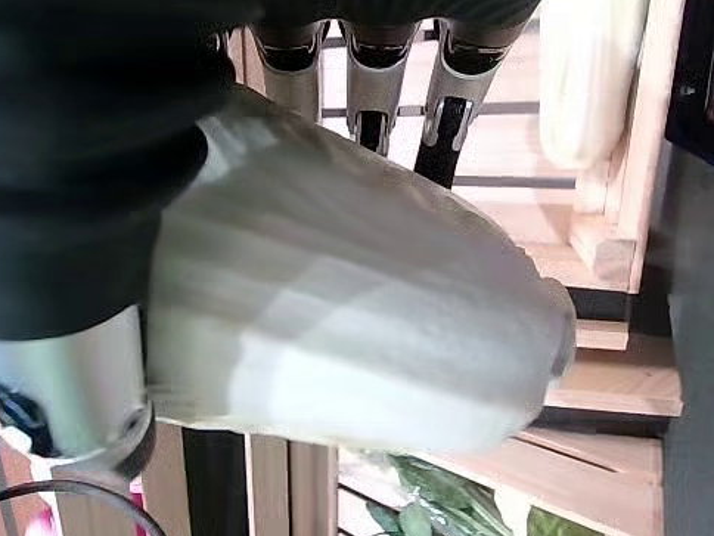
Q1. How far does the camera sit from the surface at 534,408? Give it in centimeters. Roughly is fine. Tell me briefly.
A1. About 11cm from the camera.

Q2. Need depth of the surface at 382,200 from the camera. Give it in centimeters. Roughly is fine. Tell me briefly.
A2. Around 9cm.

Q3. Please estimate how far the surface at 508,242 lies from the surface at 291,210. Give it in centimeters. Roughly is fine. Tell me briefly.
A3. Just about 6cm.

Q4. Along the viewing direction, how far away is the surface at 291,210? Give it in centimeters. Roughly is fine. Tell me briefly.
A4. Looks like 8cm.

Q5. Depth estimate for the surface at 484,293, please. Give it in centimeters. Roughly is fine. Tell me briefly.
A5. Looks like 10cm.

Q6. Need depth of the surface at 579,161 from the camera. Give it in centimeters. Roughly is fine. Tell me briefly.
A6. That's 44cm.

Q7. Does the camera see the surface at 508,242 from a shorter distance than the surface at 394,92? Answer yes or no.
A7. Yes

